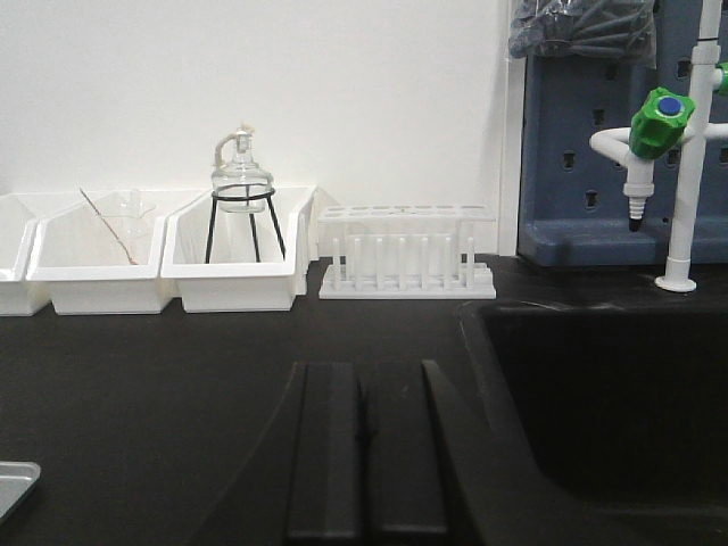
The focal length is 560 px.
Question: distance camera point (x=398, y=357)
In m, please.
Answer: 0.557

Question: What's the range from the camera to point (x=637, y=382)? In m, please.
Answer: 0.664

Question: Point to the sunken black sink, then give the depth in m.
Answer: (x=603, y=397), 0.671 metres

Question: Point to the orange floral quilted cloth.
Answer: not in the image

